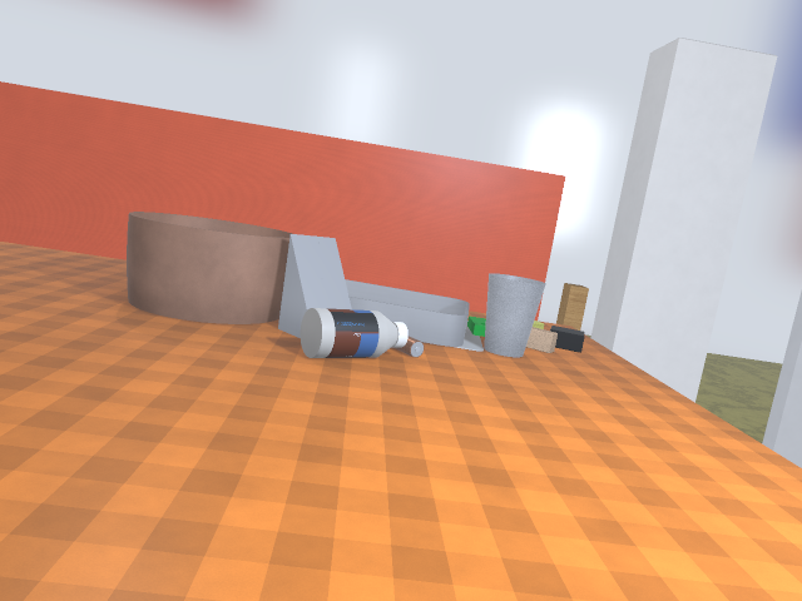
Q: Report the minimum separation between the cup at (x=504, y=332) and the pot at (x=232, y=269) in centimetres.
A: 26
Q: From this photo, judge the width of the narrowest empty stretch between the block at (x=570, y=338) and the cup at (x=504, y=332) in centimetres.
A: 10
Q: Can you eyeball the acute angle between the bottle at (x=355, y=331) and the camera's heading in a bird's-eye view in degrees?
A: 56
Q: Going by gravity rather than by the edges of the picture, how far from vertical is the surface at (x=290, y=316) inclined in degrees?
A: 0
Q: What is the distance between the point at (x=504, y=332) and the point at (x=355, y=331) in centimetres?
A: 24
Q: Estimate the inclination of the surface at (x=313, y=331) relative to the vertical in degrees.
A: 0
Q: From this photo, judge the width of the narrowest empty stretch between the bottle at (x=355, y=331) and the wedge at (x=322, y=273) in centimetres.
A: 3
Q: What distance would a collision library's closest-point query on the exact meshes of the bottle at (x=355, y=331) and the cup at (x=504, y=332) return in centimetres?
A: 15
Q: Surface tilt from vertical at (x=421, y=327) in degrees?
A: 0
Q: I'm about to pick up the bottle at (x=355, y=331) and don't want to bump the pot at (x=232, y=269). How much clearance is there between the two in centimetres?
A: 11
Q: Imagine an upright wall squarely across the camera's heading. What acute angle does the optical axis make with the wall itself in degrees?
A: 81
